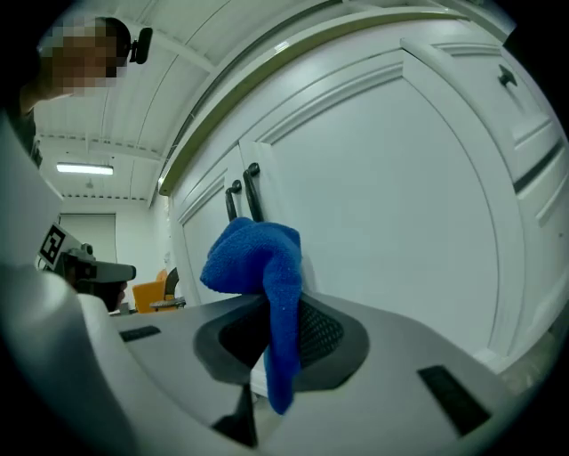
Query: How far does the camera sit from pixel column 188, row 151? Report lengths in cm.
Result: 25.7 cm
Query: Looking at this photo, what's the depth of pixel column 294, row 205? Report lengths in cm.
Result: 14.4 cm
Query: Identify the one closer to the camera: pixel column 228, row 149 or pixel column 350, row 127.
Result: pixel column 350, row 127
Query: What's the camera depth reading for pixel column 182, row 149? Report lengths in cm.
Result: 24.4 cm
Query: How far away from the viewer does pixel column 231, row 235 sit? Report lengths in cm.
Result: 9.4 cm
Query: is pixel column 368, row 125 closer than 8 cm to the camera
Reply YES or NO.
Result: NO
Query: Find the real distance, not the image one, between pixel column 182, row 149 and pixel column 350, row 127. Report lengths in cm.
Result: 34.4 cm
